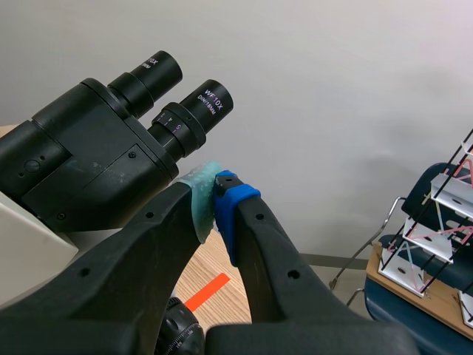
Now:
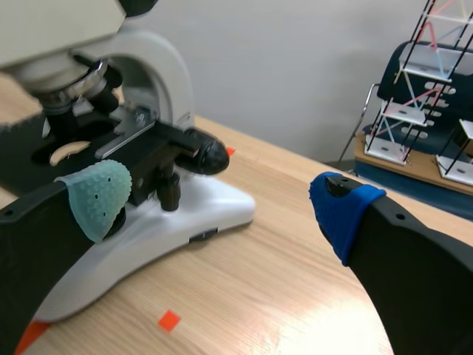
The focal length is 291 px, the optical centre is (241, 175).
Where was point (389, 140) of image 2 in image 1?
[408, 261]
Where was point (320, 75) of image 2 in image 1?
[345, 173]
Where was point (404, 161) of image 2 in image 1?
[422, 293]
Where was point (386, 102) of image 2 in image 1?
[411, 223]
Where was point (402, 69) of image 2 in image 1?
[433, 197]
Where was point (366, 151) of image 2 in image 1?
[381, 271]
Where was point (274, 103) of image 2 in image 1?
[292, 190]
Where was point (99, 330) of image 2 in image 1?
out of view
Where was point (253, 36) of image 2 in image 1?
[283, 125]
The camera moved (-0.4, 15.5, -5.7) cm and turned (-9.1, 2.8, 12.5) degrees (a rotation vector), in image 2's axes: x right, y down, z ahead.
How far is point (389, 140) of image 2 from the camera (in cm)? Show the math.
Match in image 1: (408, 261)
Lens distortion: small
Without the rotation = (408, 261) rotated by (9.1, -2.8, -12.5) degrees = (395, 177)
Shift in y = 177 - 140 = 37 px
Pixels from centre = 177 - 175 = 2 px
Depth = (focal length × move down - pixels from centre × move ahead) / shift = (291 × 15.5 - 2 × (-5.7)) / 37 = (4510.5 - (-11.4)) / 37 = 4521.9 / 37 = 122.2 cm
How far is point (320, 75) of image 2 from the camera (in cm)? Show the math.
Match in image 1: (345, 173)
Lens distortion: small
Without the rotation = (345, 173) rotated by (9.1, -2.8, -12.5) degrees = (323, 106)
Shift in y = 106 - 75 = 31 px
Pixels from centre = 106 - 175 = -69 px
Depth = (focal length × move down - pixels from centre × move ahead) / shift = (291 × 15.5 - (-69) × (-5.7)) / 31 = (4510.5 - 393.3) / 31 = 4117.2 / 31 = 132.8 cm
